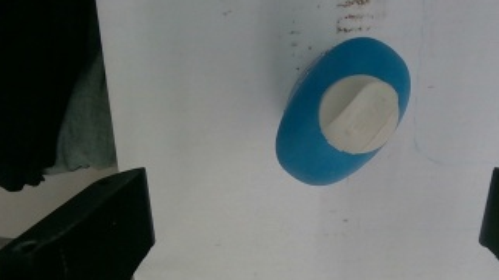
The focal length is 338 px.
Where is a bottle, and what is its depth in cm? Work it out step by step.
Location: (310, 149)
Opposite edges: (290, 174), (393, 50)
Size in the image = sqrt((393 - 290)^2 + (174 - 50)^2) = 161 px
Actual size: about 8.2 cm
Depth = focal length * actual size / size in the image = 338 * 8.2 / 161 = 17.2 cm
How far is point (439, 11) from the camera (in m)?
0.300
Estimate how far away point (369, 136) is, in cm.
13.4
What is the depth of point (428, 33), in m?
0.305
